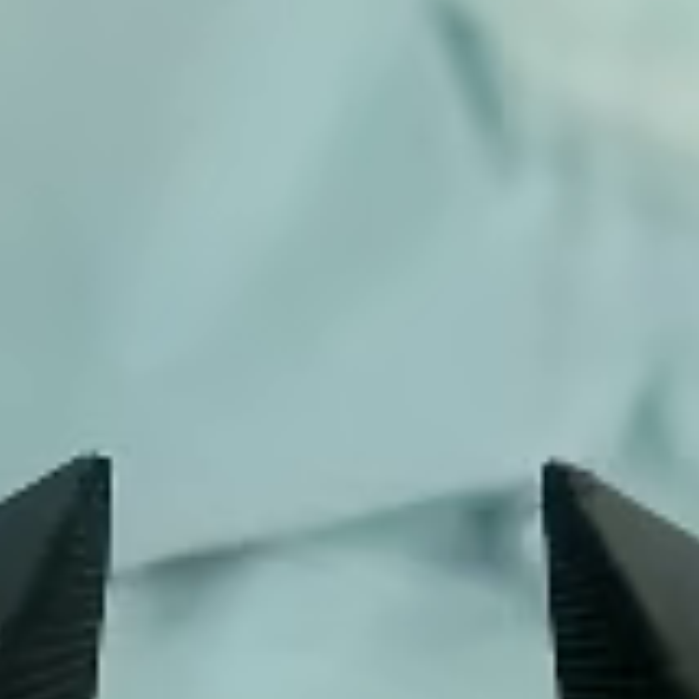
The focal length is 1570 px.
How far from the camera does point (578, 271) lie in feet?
1.193

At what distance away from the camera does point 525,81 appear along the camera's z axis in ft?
1.157

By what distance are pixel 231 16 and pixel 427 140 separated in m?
0.053

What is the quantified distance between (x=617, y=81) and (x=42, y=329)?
143 mm

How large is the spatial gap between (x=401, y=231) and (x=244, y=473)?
6.3 cm

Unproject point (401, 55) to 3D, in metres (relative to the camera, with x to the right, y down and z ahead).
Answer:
(0.011, -0.064, 0.341)

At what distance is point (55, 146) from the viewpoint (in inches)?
12.57

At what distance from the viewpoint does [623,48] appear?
35.8 centimetres

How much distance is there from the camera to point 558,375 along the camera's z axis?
1.198 feet

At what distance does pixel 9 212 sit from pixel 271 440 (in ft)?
0.247

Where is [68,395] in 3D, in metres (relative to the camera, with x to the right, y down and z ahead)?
(-0.058, 0.009, 0.327)

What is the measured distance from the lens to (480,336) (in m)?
0.357

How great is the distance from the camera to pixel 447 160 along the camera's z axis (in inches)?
13.73

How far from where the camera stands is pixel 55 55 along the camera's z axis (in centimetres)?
31.6

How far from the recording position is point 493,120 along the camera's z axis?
351 millimetres

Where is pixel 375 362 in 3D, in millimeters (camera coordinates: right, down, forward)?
(6, 3, 350)

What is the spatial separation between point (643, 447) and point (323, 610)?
0.086m

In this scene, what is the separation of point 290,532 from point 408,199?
0.078 metres
